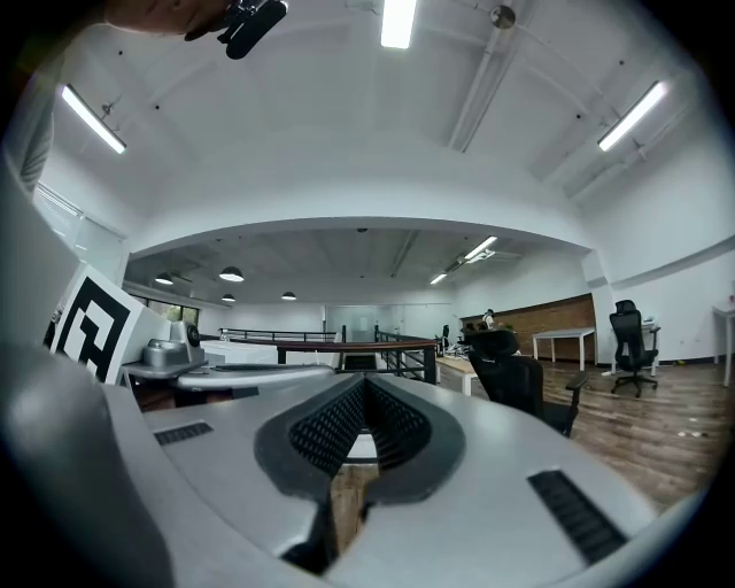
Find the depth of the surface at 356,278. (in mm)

Estimated at 5933mm.

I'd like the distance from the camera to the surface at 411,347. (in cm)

The camera is 135.7cm from the surface at 411,347.

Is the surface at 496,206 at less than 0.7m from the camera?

no

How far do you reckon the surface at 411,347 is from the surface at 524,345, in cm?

Around 409.4cm.

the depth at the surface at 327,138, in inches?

The surface at 327,138 sits about 67.1in away.

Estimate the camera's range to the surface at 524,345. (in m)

About 3.345m.

